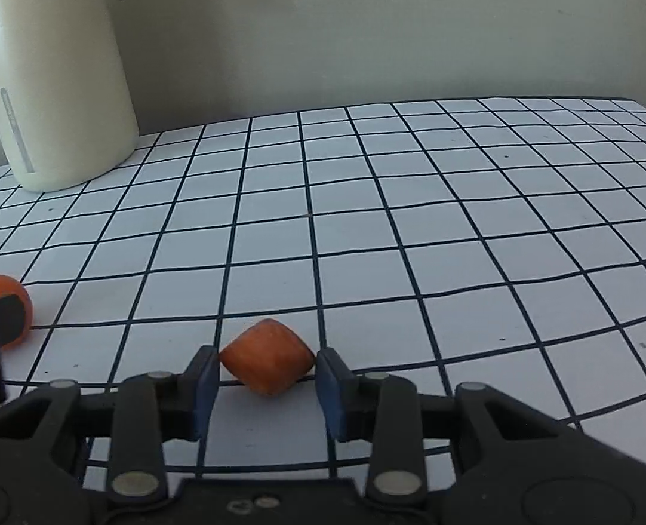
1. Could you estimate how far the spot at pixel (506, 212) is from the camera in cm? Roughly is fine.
26
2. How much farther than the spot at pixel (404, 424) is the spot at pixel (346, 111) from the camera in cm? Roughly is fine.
34
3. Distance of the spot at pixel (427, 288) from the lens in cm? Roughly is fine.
21
